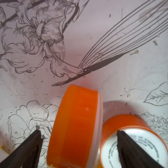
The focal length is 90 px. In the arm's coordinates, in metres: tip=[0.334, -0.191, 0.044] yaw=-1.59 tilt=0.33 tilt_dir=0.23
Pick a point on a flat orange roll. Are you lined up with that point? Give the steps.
Flat orange roll: at (149, 142)
Going straight down, the gripper lands at: (82, 117)
Offset right in the image ≈ 0.068 m
Offset up in the image ≈ -0.004 m
Image right, in the arm's axes = (cos(yaw), sin(yaw)) = (cos(-1.59), sin(-1.59)) = (-0.019, -1.000)
Image up, in the arm's axes = (-sin(yaw), cos(yaw)) = (1.000, -0.019)
Move = offset right · image right + offset up · image up = 0.068 · (-0.019, -1.000) + (-0.004) · (1.000, -0.019) = (-0.005, -0.068) m
New position = tip + move = (0.334, -0.191) + (-0.005, -0.068) = (0.329, -0.259) m
Distance to move = √((-0.005)² + (-0.068)²) = 0.068 m
Lined up (within 0.02 m)? 0.068 ≥ 0.02, so no
